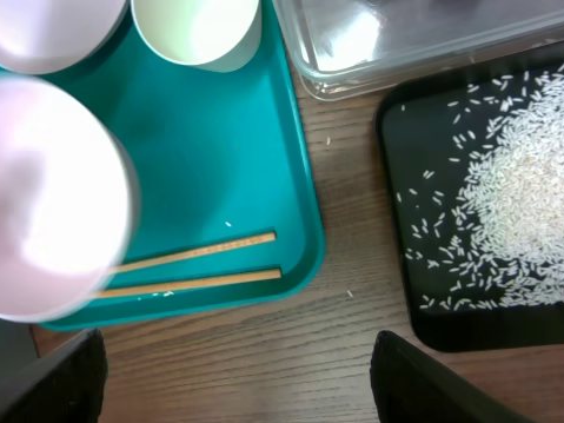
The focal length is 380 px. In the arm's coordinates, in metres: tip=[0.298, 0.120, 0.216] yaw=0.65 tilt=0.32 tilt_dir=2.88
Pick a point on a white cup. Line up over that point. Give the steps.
White cup: pixel (201, 33)
Spot straight below the gripper: (294, 207)
Error right in the image ≈ -0.054 m
Error up in the image ≈ 0.116 m
Image right, in the arm's axes = (cos(yaw), sin(yaw)) = (cos(0.65), sin(0.65)) = (0.796, 0.605)
Image up, in the arm's axes = (-sin(yaw), cos(yaw)) = (-0.605, 0.796)
Move = error right × image right + error up × image up = -0.054 × (0.796, 0.605) + 0.116 × (-0.605, 0.796) = (-0.113, 0.060) m
Goal = tip + move = (0.298, 0.120) + (-0.113, 0.060) = (0.185, 0.180) m
Distance to move = √((-0.113)² + 0.060²) = 0.128 m
Lined up to begin with (within 0.02 m)? 0.128 ≥ 0.02, so no
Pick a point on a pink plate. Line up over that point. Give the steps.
Pink plate: pixel (21, 236)
Spot straight below the gripper: (294, 207)
Error right in the image ≈ -0.164 m
Error up in the image ≈ -0.007 m
Image right, in the arm's axes = (cos(yaw), sin(yaw)) = (cos(0.65), sin(0.65)) = (0.796, 0.605)
Image up, in the arm's axes = (-sin(yaw), cos(yaw)) = (-0.605, 0.796)
Move = error right × image right + error up × image up = -0.164 × (0.796, 0.605) + (-0.007) × (-0.605, 0.796) = (-0.126, -0.105) m
Goal = tip + move = (0.298, 0.120) + (-0.126, -0.105) = (0.172, 0.015) m
Distance to move = √((-0.126)² + (-0.105)²) = 0.164 m
Lined up to begin with (within 0.02 m)? 0.164 ≥ 0.02, so no
